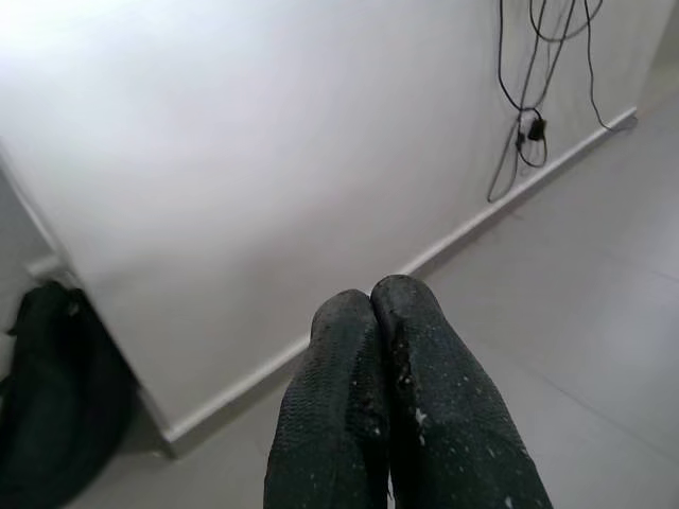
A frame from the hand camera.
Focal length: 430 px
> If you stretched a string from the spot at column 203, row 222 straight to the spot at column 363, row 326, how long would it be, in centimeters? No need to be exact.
It's about 62 cm.
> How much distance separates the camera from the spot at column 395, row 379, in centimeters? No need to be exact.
Maybe 7 cm.
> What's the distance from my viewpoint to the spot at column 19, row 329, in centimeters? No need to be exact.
It's about 75 cm away.
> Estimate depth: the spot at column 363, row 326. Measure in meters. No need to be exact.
The depth is 0.08 m.
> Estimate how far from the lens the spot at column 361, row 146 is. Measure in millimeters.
That's 796 mm.
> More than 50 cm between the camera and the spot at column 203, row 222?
yes
